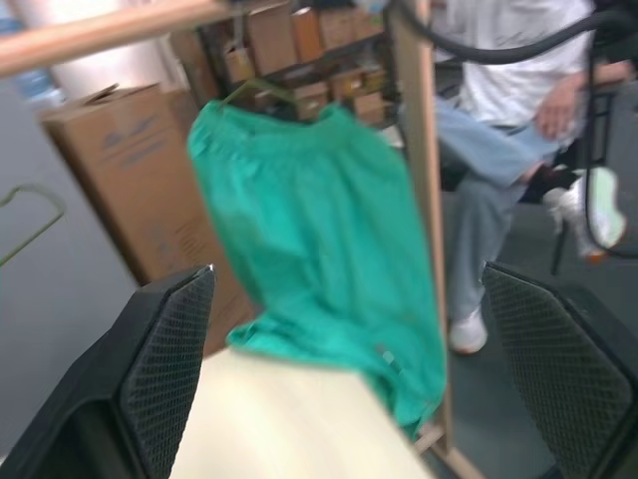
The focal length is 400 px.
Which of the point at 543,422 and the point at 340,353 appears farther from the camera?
the point at 340,353

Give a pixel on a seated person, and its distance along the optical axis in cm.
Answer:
[498, 100], 108.7 cm

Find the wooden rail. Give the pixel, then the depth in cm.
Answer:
(101, 30), 31.8 cm

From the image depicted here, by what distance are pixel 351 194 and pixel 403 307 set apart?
12.2cm

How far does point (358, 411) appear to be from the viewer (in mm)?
320

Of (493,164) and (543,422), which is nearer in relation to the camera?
(543,422)

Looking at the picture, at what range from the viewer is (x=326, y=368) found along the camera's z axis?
362 mm

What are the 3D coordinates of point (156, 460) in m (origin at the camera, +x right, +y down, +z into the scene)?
(-0.028, 0.038, 0.068)

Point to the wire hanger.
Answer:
[253, 82]

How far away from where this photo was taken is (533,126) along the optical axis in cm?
109.0

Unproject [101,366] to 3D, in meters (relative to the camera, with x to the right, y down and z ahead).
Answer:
(-0.034, 0.020, 0.061)

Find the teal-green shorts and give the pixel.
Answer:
(310,230)

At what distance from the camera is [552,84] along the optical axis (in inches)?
40.33

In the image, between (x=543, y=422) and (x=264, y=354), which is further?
(x=264, y=354)

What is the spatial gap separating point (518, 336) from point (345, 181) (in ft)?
0.971

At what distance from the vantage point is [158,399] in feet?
0.226

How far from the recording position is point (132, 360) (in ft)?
0.205

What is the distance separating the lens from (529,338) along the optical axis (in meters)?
0.085

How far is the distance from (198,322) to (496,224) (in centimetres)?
105.2

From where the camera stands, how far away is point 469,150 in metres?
0.978

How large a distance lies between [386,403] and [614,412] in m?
0.309
